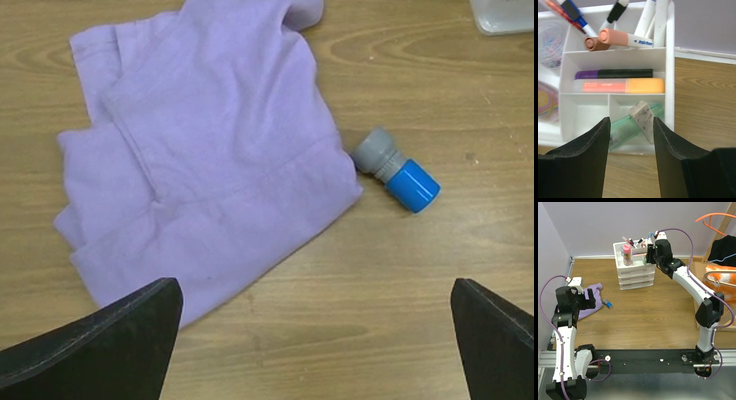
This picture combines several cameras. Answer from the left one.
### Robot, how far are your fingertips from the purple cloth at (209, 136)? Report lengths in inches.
8.2 inches

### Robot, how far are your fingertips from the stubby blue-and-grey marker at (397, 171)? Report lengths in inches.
8.0 inches

